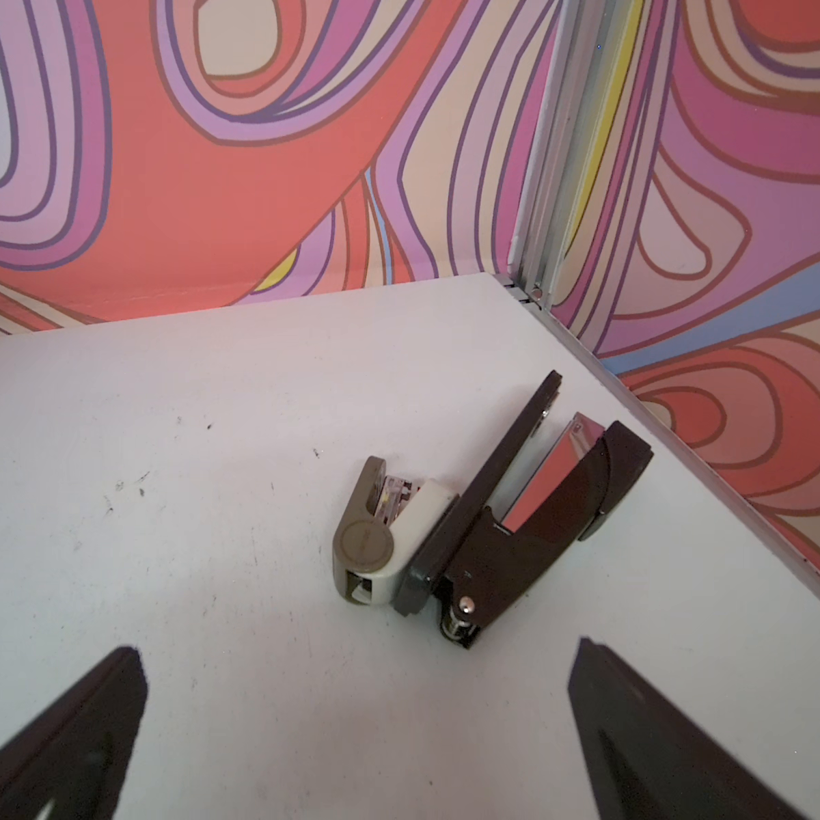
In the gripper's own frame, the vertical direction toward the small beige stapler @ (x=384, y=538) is down.
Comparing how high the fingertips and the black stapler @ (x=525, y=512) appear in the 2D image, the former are lower.
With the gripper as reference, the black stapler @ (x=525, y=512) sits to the right.
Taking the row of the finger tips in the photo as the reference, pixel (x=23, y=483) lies above it.
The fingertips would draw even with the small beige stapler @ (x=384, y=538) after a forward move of 9.1 cm.
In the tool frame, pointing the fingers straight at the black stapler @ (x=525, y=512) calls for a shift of 7.4 cm right and 5.1 cm down.
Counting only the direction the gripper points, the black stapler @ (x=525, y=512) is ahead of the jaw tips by 11.3 cm.
